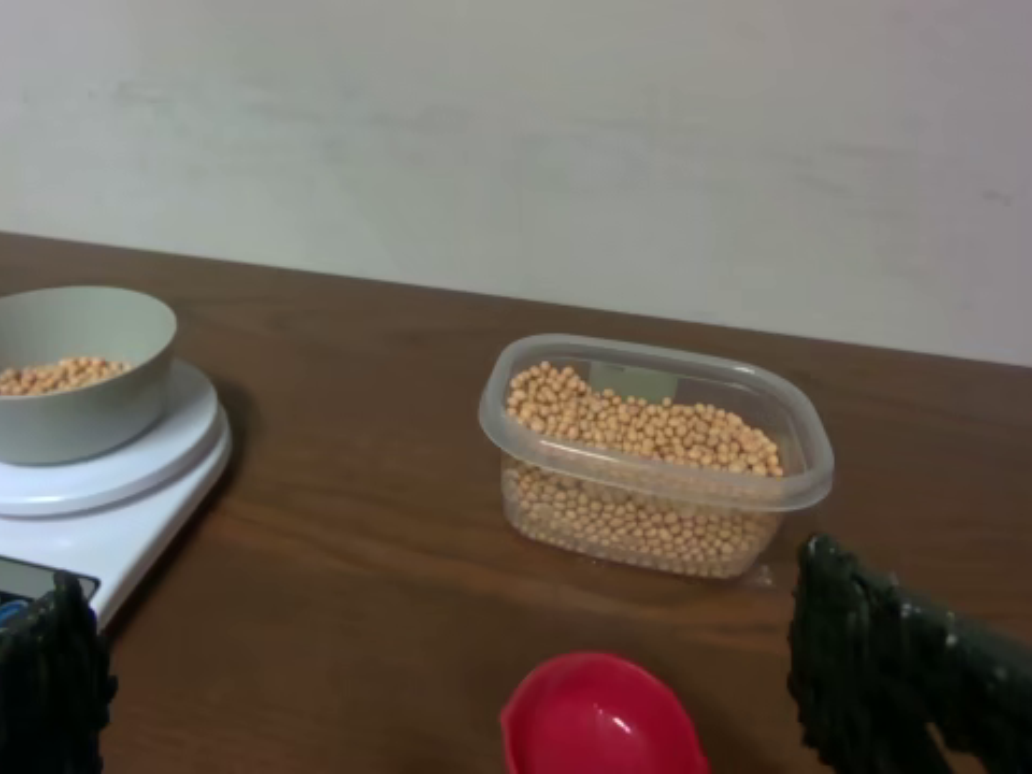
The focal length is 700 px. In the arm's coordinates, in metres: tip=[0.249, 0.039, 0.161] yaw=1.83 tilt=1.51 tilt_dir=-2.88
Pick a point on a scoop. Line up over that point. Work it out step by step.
Scoop: pixel (592, 719)
Going straight down, the gripper lands: below the image
Gap right in the image ≈ 0.069 m
Gap up in the image ≈ 0.100 m
Image right, in the arm's axes = (cos(yaw), sin(yaw)) = (cos(1.83), sin(1.83)) = (-0.256, 0.967)
Image up, in the arm's axes = (-sin(yaw), cos(yaw)) = (-0.967, -0.256)
Move = gap right × image right + gap up × image up = 0.069 × (-0.256, 0.967) + 0.100 × (-0.967, -0.256) = (-0.114, 0.041) m
New position = tip + move = (0.249, 0.039) + (-0.114, 0.041) = (0.135, 0.080) m
Length of the move = √((-0.114)² + 0.041²) = 0.121 m
Already lined up (within 0.02 m)? 0.121 ≥ 0.02, so no
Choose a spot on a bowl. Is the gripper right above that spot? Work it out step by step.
Bowl: pixel (29, 330)
Going straight down, the gripper lands: below the image
Gap right in the image ≈ -0.217 m
Gap up in the image ≈ 0.282 m
Image right, in the arm's axes = (cos(yaw), sin(yaw)) = (cos(1.83), sin(1.83)) = (-0.256, 0.967)
Image up, in the arm's axes = (-sin(yaw), cos(yaw)) = (-0.967, -0.256)
Move = gap right × image right + gap up × image up = -0.217 × (-0.256, 0.967) + 0.282 × (-0.967, -0.256) = (-0.217, -0.282) m
New position = tip + move = (0.249, 0.039) + (-0.217, -0.282) = (0.032, -0.243) m
Length of the move = √((-0.217)² + (-0.282)²) = 0.356 m
Lined up (within 0.02 m)? 0.356 ≥ 0.02, so no
